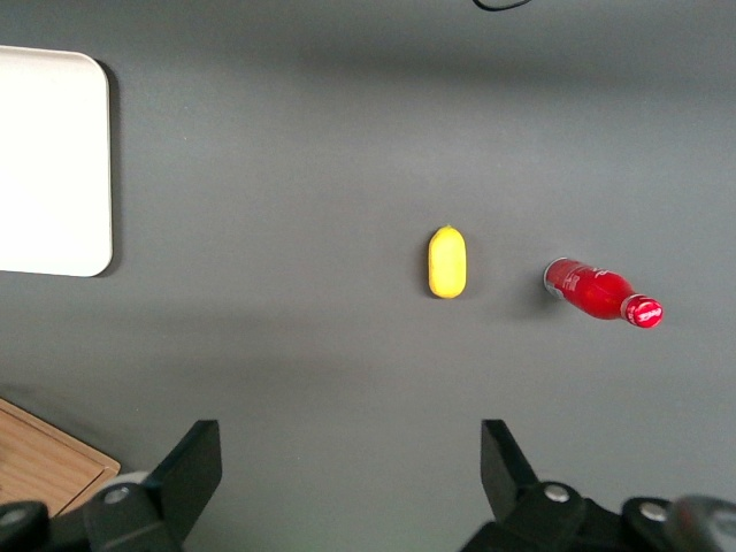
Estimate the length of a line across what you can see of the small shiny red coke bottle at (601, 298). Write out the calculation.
Real size ≈ 4.9 cm
Edges: (593, 315), (614, 273)
Size in pixels = √((614 − 593)² + (315 − 273)²) = 47 px
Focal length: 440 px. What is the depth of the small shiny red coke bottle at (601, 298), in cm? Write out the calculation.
Depth = focal length × real size / size in pixels = 440 × 4.9 / 47 = 45.9 cm
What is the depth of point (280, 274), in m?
0.564
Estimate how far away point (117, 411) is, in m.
0.593
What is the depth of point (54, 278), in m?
0.562
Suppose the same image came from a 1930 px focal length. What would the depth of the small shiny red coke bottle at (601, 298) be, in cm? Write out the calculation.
Depth = focal length × real size / size in pixels = 1930 × 4.9 / 47 = 201.2 cm
